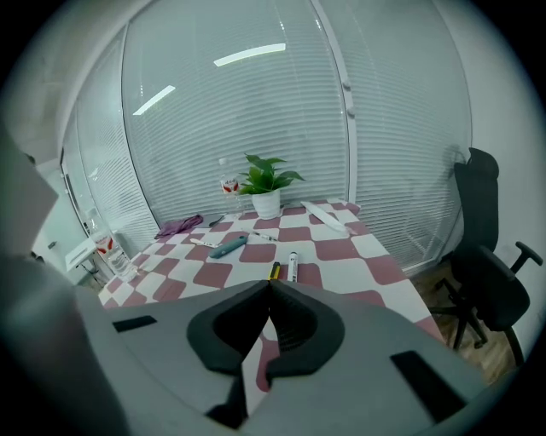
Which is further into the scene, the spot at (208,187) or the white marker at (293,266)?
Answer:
spot at (208,187)
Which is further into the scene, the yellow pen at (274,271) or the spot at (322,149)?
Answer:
spot at (322,149)
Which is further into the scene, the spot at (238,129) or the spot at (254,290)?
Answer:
spot at (238,129)
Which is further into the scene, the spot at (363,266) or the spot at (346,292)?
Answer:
spot at (363,266)
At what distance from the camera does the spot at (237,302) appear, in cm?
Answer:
6.5
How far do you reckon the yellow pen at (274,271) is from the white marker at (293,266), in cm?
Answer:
3.7
